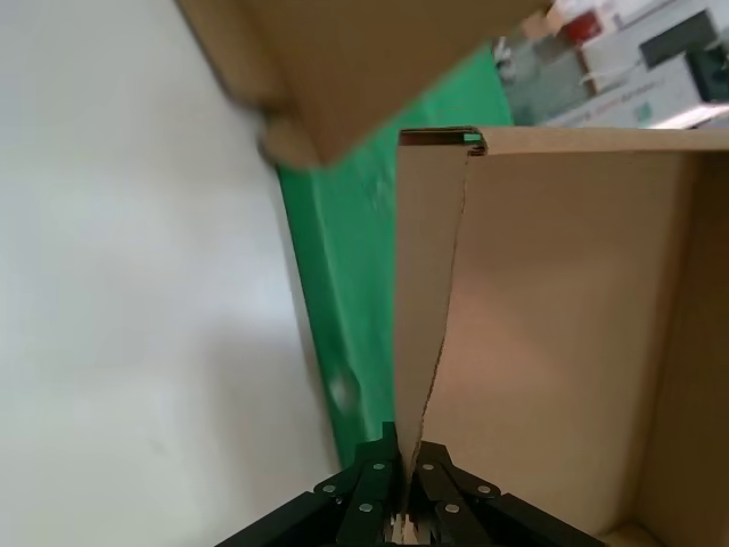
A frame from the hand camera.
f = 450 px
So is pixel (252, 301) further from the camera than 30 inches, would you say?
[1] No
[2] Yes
1

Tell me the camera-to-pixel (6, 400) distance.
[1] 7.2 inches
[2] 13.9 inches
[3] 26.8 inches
1

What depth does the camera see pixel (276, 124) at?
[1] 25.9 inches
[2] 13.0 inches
2

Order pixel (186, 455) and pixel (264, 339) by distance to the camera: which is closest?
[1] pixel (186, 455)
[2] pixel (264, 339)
1

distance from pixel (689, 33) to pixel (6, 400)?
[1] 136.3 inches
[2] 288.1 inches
2

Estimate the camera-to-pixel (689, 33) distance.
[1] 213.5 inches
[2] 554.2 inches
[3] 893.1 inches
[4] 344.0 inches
1

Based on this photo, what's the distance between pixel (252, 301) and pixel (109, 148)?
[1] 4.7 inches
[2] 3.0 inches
1

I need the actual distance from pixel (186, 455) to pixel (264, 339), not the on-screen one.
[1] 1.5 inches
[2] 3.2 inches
2

